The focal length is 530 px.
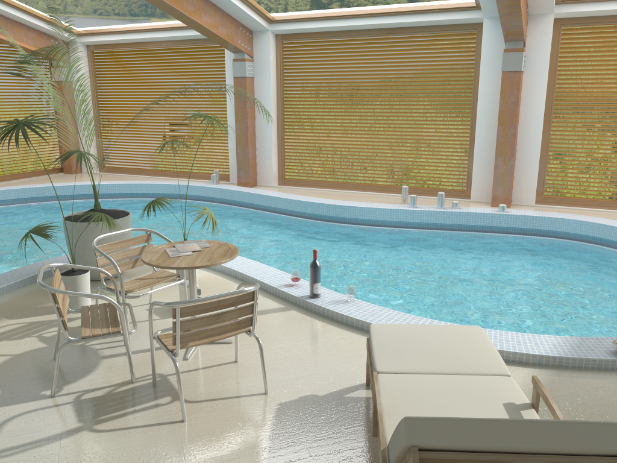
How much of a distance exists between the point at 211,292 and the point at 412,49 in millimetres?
6661

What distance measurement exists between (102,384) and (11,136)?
78.9 inches

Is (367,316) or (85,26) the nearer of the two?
(367,316)

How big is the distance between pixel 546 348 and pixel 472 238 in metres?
4.37

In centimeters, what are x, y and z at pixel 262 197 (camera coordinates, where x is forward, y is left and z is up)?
(986, 85, 63)

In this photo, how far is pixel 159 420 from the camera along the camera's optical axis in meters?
3.11

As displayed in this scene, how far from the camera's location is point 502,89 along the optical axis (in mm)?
8556

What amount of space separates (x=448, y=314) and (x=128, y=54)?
407 inches

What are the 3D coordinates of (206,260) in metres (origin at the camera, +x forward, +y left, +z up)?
(3.74, 0.71, -0.20)

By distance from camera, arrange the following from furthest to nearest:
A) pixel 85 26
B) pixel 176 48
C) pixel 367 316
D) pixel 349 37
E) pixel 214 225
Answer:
pixel 85 26, pixel 176 48, pixel 349 37, pixel 214 225, pixel 367 316

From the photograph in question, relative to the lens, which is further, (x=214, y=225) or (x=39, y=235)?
(x=214, y=225)

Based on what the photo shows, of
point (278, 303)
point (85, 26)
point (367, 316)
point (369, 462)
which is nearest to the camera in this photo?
point (369, 462)

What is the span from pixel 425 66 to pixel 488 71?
127 cm

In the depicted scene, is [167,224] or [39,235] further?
[167,224]

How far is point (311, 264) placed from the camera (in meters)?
4.71

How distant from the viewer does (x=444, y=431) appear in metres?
1.63

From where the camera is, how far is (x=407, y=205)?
874cm

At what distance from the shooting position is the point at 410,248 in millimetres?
7512

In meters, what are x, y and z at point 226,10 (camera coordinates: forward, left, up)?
(9.52, 1.45, 3.93)

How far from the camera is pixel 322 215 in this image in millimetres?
9188

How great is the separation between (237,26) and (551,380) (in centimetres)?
855

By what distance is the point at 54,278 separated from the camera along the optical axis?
3.52 metres

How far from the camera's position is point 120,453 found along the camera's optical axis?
283 centimetres
